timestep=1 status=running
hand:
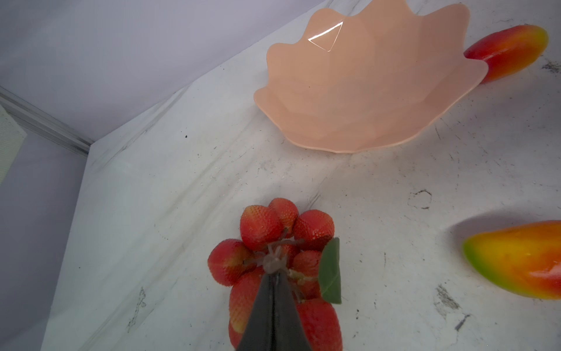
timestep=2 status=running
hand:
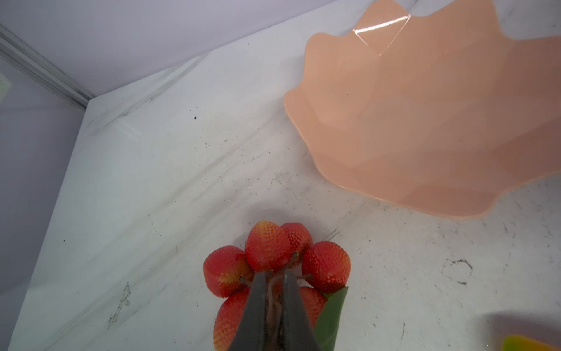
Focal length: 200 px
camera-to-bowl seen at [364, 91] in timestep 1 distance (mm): 287
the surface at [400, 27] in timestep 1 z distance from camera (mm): 270
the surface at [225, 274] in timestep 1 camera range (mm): 155
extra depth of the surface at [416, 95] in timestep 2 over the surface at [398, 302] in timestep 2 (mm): 66
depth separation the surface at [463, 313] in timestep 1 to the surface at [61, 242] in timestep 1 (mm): 240
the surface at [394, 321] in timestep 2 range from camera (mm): 177
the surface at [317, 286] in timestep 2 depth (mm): 148
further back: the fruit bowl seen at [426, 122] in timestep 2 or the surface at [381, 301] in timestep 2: fruit bowl seen at [426, 122] in timestep 2
